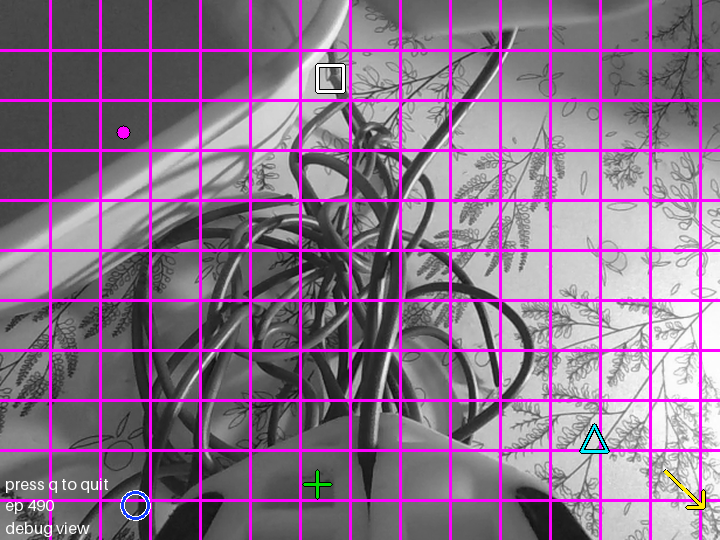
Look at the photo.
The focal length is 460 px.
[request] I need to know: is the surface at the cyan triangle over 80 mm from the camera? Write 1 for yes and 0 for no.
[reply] 1
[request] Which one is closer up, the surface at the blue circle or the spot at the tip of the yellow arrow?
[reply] surface at the blue circle
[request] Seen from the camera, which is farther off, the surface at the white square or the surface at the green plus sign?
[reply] surface at the white square
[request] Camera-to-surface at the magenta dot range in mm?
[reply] 152
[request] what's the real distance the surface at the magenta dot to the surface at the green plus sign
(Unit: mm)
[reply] 135
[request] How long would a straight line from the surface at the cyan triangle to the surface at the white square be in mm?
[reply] 161
